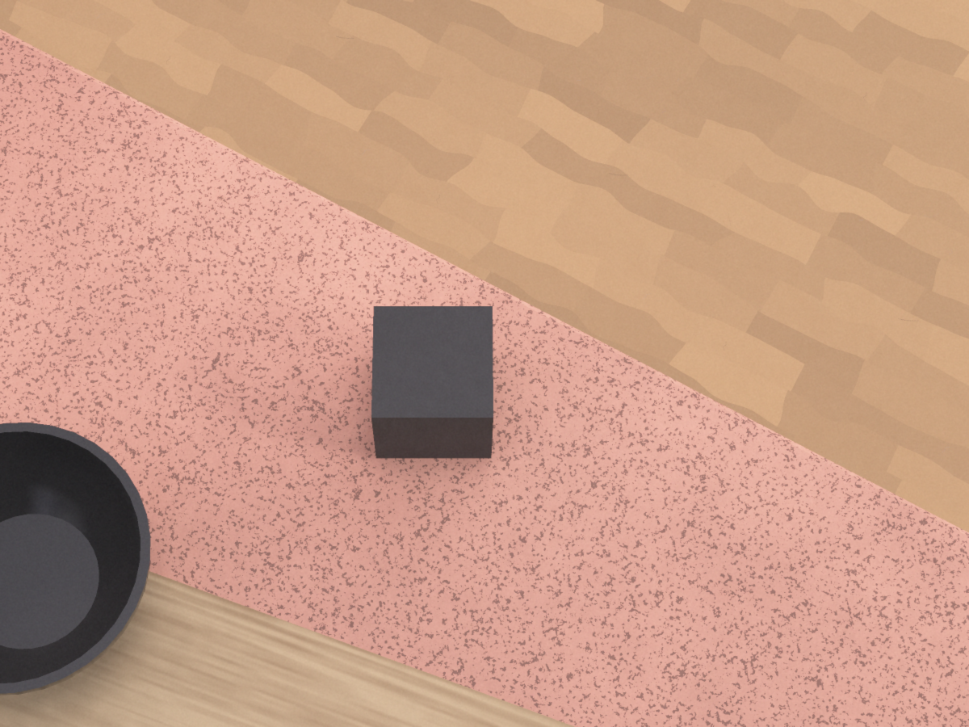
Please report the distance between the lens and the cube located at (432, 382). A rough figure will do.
0.59 meters or so.
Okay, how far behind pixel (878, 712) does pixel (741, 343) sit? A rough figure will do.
Pixel (741, 343) sits 0.99 meters further back.
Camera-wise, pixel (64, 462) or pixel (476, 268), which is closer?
It looks like pixel (64, 462) is nearer.
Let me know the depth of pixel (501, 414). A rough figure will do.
About 0.62 meters from the camera.
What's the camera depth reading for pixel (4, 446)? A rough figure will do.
Pixel (4, 446) sits about 0.59 meters away.
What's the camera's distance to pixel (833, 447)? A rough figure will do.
About 1.54 meters from the camera.
